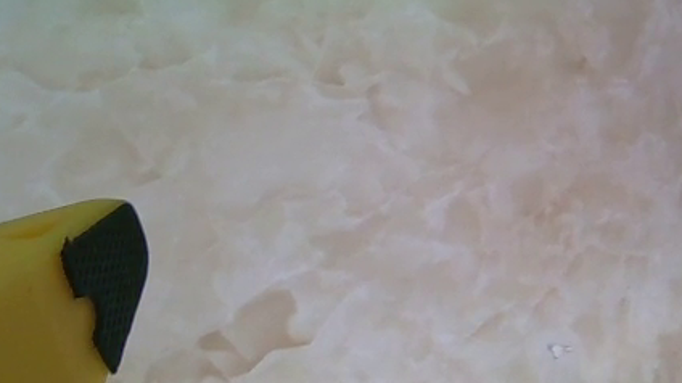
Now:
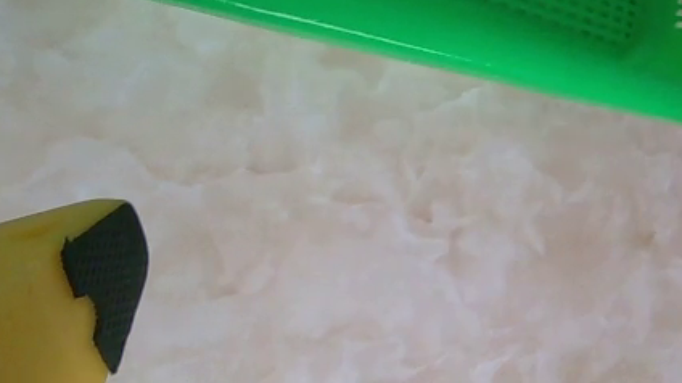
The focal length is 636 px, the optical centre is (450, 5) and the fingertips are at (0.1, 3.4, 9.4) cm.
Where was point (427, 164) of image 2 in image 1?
[325, 33]
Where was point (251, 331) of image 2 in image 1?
[183, 208]
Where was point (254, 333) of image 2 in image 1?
[188, 210]
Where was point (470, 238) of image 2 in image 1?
[388, 92]
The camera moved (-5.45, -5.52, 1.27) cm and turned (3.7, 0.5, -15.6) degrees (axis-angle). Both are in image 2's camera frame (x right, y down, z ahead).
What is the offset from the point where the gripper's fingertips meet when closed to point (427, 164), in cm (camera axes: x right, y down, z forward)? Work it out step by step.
Match in image 1: (325, 33)
Lens distortion: small
Without the rotation = (325, 33) rotated by (-3.7, -0.5, 15.6) degrees = (310, 38)
Shift in y = 38 - 164 = -126 px
Pixels from centre = 38 - 5 = 33 px
Depth = (focal length × move down - pixels from centre × move ahead) / shift = (636 × (-5.52) - 33 × 1.27) / (-126) = (-3510.72 - 41.91) / (-126) = -3552.63 / (-126) = 28.2 cm
Right of the camera = (x - centre x) × depth / focal length = (427 - 450) × 28.2 / 636 = -1.0 cm
Down from the camera = (y - centre y) × depth / focal length = (164 - 5) × 28.2 / 636 = 7.1 cm
Offset = (right, down, depth) - fingertips = (-1.0, 7.1, 28.2) - (0.1, 3.4, 9.4) = (-1.1, 3.7, 18.8) cm
Is that point where the fingertips would close? no
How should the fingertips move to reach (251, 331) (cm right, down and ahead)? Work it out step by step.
Match in image 1: (183, 208)
Lens distortion: small
Without the rotation = (183, 208) rotated by (-3.7, -0.5, 15.6) degrees = (120, 172)
Shift in y = 172 - 331 = -159 px
Pixels from centre = 172 - 5 = 167 px
Depth = (focal length × move down - pixels from centre × move ahead) / shift = (636 × (-5.52) - 167 × 1.27) / (-159) = (-3510.72 - 212.09) / (-159) = -3722.81 / (-159) = 23.4 cm
Right of the camera = (x - centre x) × depth / focal length = (251 - 450) × 23.4 / 636 = -7.3 cm
Down from the camera = (y - centre y) × depth / focal length = (331 - 5) × 23.4 / 636 = 12.0 cm
Offset = (right, down, depth) - fingertips = (-7.3, 12.0, 23.4) - (0.1, 3.4, 9.4) = (-7.4, 8.6, 14.0) cm
Is that point where the fingertips would close? no
